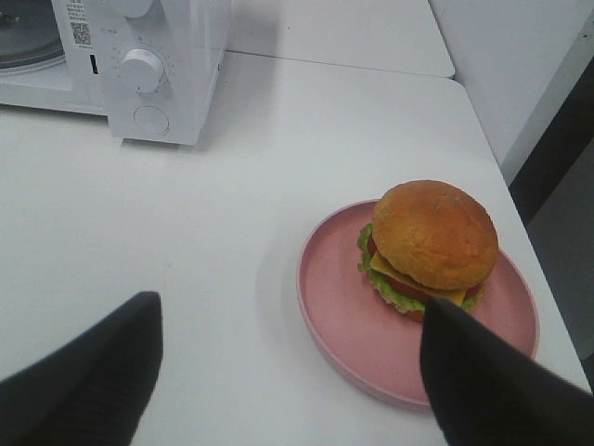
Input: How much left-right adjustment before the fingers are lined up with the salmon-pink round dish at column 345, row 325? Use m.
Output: right: 0.044
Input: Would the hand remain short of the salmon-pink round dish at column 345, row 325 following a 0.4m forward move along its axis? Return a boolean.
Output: False
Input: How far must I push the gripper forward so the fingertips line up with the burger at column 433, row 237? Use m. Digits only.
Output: 0.213
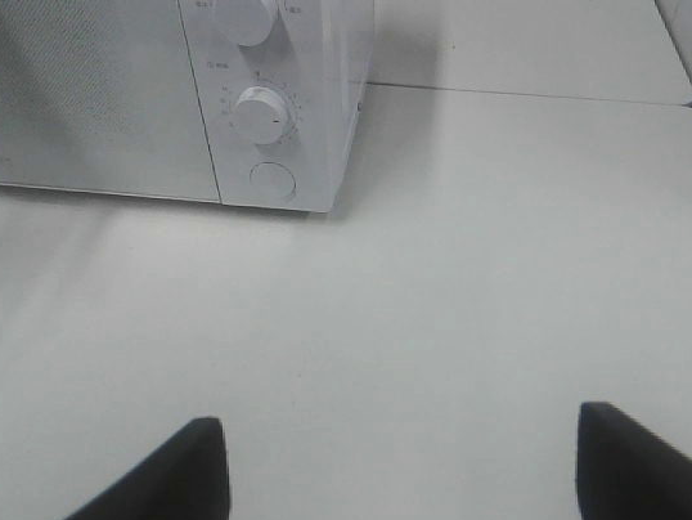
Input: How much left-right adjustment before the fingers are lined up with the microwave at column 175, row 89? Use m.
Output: left: 0.145
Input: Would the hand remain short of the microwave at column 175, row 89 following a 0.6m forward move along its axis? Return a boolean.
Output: False
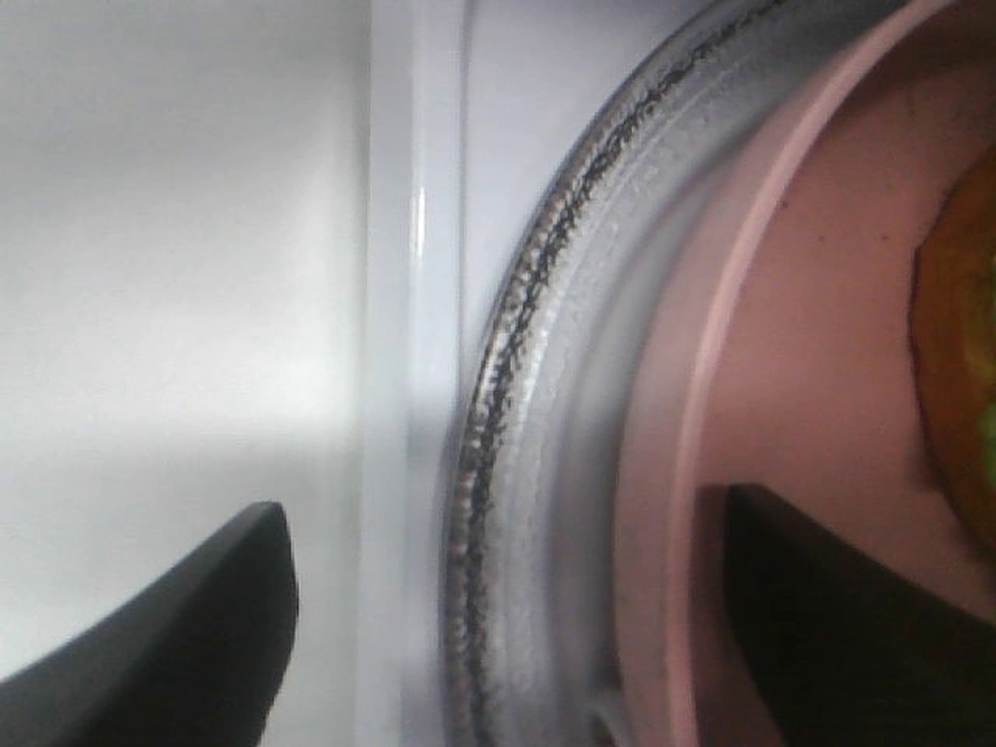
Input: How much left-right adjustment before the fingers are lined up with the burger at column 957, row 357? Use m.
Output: right: 0.077
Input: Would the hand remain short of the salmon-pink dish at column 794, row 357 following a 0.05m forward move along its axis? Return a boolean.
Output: False
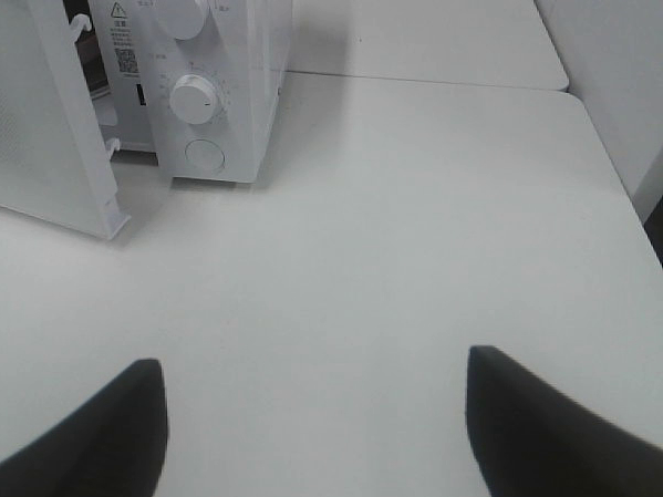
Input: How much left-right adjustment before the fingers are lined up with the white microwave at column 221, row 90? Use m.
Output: left: 0.064
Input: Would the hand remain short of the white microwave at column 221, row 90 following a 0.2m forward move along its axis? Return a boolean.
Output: True
